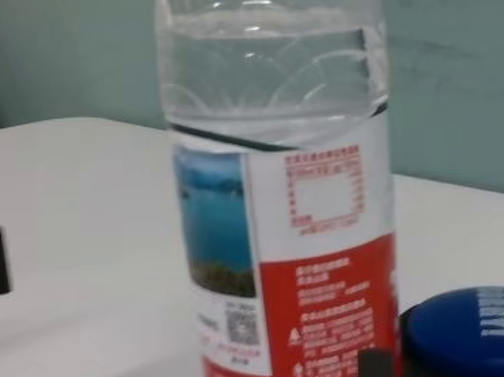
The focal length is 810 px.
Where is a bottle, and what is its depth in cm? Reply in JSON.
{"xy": [272, 24], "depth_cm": 20.7}
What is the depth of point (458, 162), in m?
0.591
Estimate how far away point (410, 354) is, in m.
0.296
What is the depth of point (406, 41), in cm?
59.1
